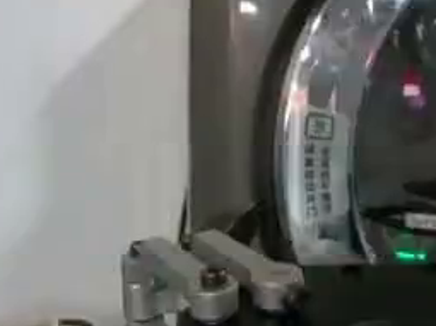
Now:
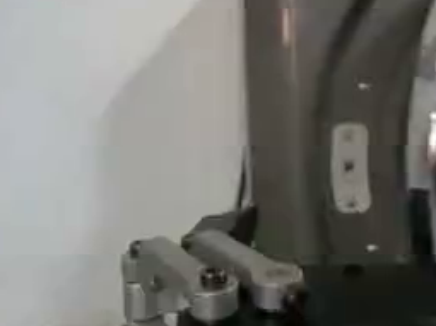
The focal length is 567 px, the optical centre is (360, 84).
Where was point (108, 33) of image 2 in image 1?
[55, 16]
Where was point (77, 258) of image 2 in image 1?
[12, 249]
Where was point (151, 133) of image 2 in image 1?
[96, 122]
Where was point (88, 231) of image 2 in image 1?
[24, 220]
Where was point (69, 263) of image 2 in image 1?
[2, 254]
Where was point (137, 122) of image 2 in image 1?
[82, 109]
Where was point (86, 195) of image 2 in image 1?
[24, 183]
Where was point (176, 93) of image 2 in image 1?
[125, 80]
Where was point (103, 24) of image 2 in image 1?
[50, 6]
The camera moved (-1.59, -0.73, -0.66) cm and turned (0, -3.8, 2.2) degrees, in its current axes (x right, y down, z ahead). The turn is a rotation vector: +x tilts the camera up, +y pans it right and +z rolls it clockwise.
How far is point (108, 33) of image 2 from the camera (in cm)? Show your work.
In image 1: (55, 16)
Lens distortion: small
Without the rotation = (55, 16) rotated by (0, 3.8, -2.2) degrees = (100, 29)
Disparity in x = 100 - 108 = -8 px, too small to triangulate
Depth by eye ~ 114.2 cm
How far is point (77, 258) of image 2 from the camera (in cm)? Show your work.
In image 1: (12, 249)
Lens distortion: small
Without the rotation = (12, 249) rotated by (0, 3.8, -2.2) degrees = (68, 255)
Disparity in x = 68 - 77 = -9 px, too small to triangulate
Depth by eye ~ 108.4 cm
